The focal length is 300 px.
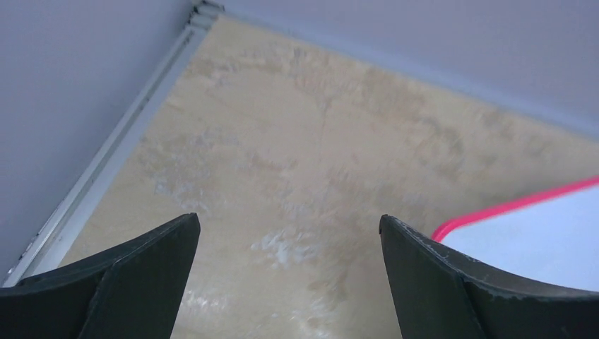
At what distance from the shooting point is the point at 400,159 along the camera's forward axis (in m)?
0.448

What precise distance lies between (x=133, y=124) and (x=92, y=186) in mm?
97

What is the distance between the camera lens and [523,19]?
1.375ft

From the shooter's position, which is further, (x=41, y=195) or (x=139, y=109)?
(x=139, y=109)

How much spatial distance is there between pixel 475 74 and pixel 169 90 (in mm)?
497

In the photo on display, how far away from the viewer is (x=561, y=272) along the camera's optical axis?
228 millimetres

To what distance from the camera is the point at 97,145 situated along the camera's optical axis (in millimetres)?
407

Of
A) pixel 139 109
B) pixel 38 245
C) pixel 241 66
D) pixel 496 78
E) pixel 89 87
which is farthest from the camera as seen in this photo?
pixel 496 78

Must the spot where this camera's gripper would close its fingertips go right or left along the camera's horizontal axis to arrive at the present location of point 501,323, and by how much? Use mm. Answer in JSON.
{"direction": "right", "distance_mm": 47}

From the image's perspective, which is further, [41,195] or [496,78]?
[496,78]

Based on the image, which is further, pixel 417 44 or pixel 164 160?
pixel 417 44

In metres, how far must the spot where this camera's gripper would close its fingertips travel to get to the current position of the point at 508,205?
0.183

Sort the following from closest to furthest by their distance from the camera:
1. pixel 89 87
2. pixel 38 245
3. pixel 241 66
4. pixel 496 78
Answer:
pixel 38 245
pixel 89 87
pixel 241 66
pixel 496 78

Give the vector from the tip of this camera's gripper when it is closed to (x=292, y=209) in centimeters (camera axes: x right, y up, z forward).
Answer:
(-0.8, -2.3, 23.9)

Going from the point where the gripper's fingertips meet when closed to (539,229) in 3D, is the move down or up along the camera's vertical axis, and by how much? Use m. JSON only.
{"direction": "down", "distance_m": 0.021}

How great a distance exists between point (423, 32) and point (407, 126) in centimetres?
15.1

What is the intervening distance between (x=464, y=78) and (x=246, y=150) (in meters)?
0.399

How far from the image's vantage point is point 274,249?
0.362 meters

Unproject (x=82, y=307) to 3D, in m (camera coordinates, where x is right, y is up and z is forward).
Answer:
(-0.052, -0.032, 0.070)

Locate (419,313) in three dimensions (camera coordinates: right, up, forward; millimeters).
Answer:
(38, -47, 99)

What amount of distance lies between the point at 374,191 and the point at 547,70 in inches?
13.66

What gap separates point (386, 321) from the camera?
1.145ft

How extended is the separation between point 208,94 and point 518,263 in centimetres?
41.1

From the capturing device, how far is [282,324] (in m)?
0.330

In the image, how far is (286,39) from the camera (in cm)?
51.3

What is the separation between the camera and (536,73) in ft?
1.585

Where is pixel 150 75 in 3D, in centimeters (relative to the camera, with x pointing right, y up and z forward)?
(-23.5, 14.8, 46.1)
